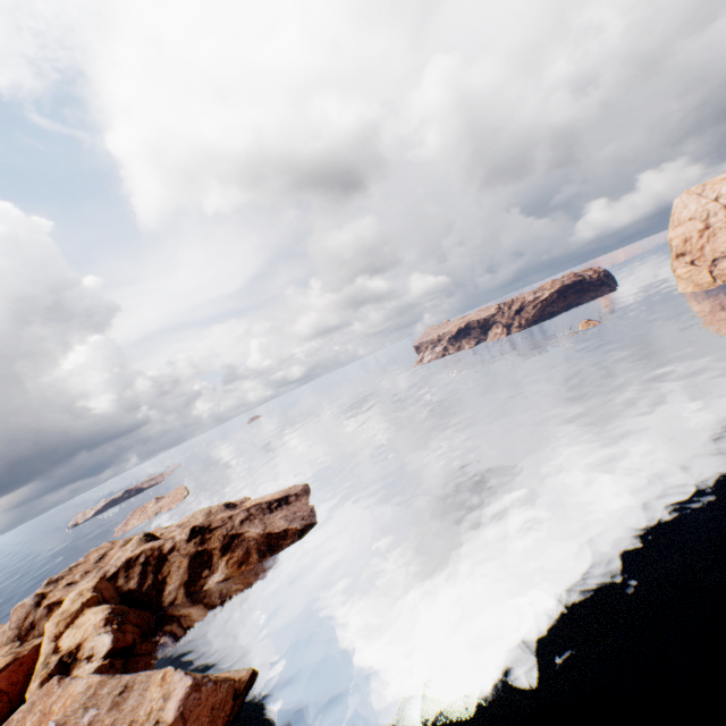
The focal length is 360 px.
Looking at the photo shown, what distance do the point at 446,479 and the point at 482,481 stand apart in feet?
24.1

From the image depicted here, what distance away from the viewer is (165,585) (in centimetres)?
6319

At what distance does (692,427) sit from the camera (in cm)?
4722

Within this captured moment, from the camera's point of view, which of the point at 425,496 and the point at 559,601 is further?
the point at 425,496

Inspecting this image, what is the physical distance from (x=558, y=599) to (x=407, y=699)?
1543cm

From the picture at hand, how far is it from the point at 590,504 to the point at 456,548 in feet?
53.6

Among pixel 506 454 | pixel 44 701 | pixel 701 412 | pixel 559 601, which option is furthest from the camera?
pixel 506 454

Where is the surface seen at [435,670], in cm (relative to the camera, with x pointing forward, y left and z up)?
(3105, -616, -2634)

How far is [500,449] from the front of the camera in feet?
211

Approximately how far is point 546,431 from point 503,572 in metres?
32.2

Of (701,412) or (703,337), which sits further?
(703,337)

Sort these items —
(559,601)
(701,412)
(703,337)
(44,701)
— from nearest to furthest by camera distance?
(559,601) → (44,701) → (701,412) → (703,337)

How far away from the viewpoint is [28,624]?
61.2 meters

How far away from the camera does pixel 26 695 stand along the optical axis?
4447 centimetres

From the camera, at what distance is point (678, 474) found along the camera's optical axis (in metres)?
40.3

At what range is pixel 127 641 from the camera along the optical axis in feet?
165

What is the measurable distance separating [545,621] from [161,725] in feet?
106

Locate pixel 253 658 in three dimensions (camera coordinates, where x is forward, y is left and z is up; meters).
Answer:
(41.69, 12.57, -33.94)

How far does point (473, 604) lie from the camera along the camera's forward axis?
35.8 m

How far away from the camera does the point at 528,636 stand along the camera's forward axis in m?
30.4

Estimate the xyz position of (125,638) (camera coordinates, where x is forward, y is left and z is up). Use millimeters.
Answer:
(50406, 33000, -38198)

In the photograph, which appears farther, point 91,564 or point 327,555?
point 91,564

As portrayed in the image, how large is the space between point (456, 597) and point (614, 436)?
111ft
